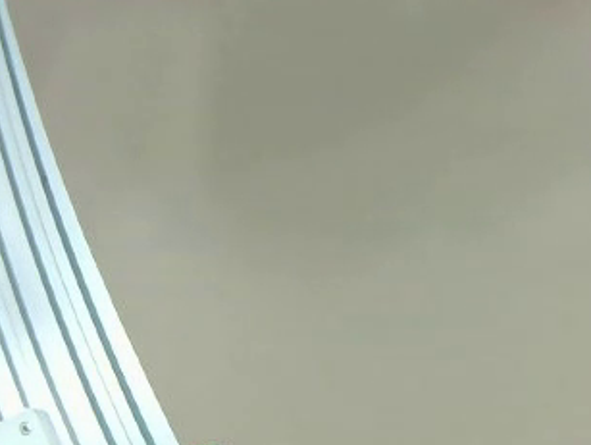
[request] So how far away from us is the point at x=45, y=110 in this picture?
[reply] 42.7 cm
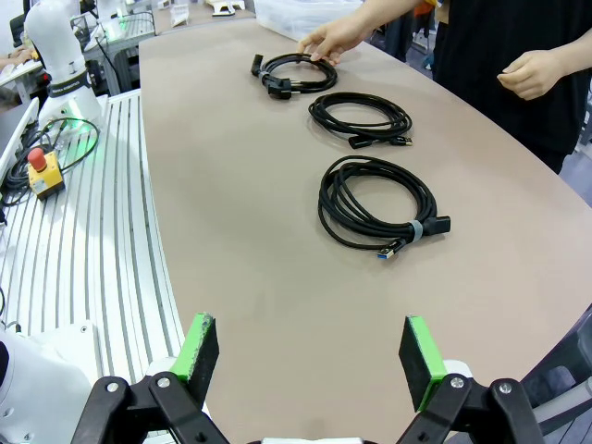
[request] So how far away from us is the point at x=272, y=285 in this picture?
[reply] 30.4 cm
